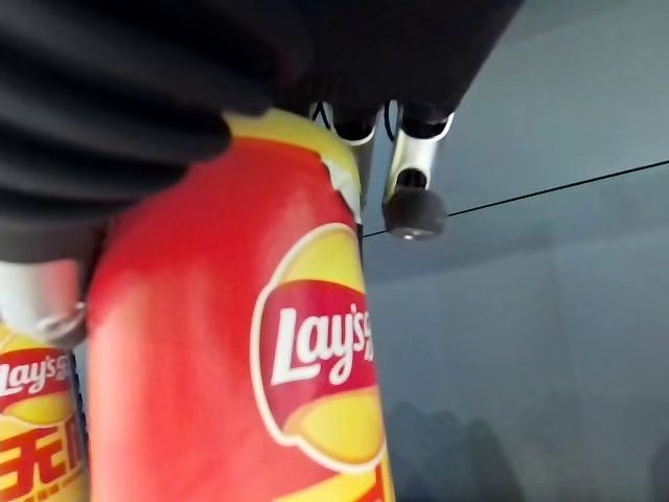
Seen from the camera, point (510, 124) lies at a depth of 24 cm.
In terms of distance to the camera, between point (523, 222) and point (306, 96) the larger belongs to point (523, 222).
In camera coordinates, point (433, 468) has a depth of 25 cm.
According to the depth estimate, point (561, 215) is 22 cm from the camera.
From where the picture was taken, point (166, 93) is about 5 cm away.
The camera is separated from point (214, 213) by 6 cm.
